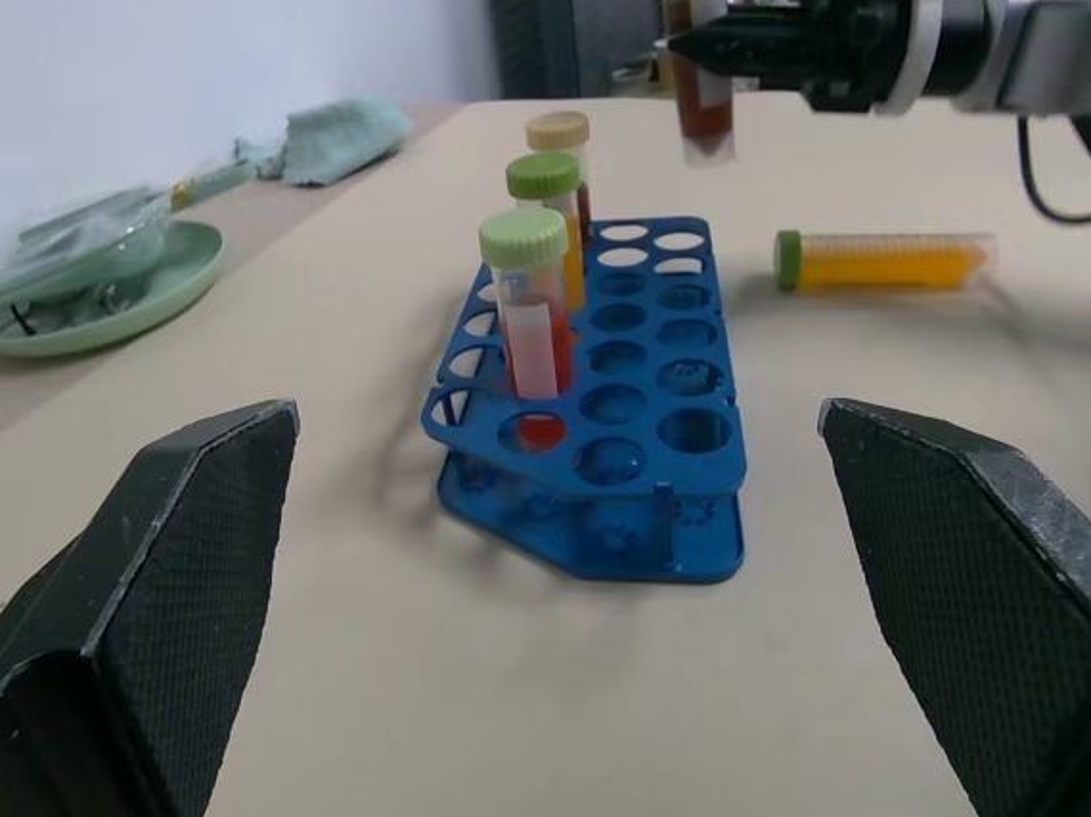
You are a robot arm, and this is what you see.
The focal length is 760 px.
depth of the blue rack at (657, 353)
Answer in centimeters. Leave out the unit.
33.1
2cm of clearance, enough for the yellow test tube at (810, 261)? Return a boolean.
False
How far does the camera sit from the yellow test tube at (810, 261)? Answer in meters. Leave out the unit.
0.432
